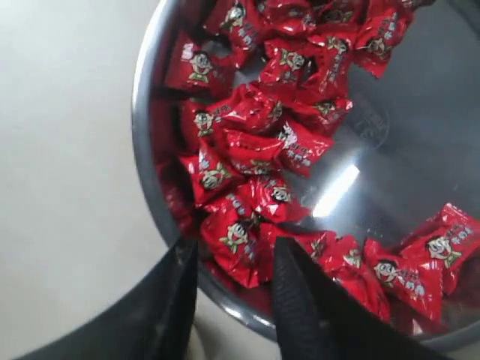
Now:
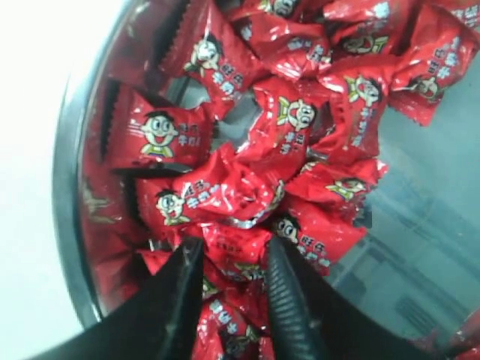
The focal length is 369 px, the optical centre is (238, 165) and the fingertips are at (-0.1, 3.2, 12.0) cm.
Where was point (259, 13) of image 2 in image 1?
out of view
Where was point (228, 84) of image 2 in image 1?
[248, 37]
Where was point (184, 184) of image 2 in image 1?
[214, 107]
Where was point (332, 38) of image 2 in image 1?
[317, 13]
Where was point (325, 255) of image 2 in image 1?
[307, 156]
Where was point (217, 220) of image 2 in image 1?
[235, 128]
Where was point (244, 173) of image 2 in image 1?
[255, 93]
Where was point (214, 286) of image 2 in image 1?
[229, 172]
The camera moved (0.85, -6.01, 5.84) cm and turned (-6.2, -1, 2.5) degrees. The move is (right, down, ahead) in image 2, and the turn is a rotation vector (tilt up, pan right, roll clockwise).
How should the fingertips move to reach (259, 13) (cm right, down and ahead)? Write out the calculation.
Match in image 1: out of view, so can't triangulate
Estimated depth ≈ 12.2 cm
Right of the camera = (x - centre x) * depth / focal length = (259 - 238) * 12.2 / 369 = 0.7 cm
Down from the camera = (y - centre y) * depth / focal length = (13 - 165) * 12.2 / 369 = -5.0 cm
From the fingertips = (right, down, depth) - fingertips = (0.7, -5.0, 12.2) - (-0.1, 3.2, 12.0) = (0.8, -8.2, 0.2) cm
Is that point where the fingertips would close? no
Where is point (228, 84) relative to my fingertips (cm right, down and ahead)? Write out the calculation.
Match in image 1: (248, 37)
Lens distortion: small
With the camera's turn undone = (248, 37) rotated by (6.2, 1, -2.5) degrees = (248, -10)
Parallax in y = -10 - 84 = -94 px
Pixels from centre = -10 - 165 = -175 px
Depth = (focal length * move down - pixels from centre * move ahead) / parallax = (369 * (-6.01) - (-175) * 5.84) / (-94) = (-2217.69 - (-1022)) / (-94) = -1195.69 / (-94) = 12.7 cm
Right of the camera = (x - centre x) * depth / focal length = (228 - 238) * 12.7 / 369 = -0.3 cm
Down from the camera = (y - centre y) * depth / focal length = (84 - 165) * 12.7 / 369 = -2.8 cm
From the fingertips = (right, down, depth) - fingertips = (-0.3, -2.8, 12.7) - (-0.1, 3.2, 12.0) = (-0.2, -6.0, 0.7) cm
Is that point where the fingertips would close? no
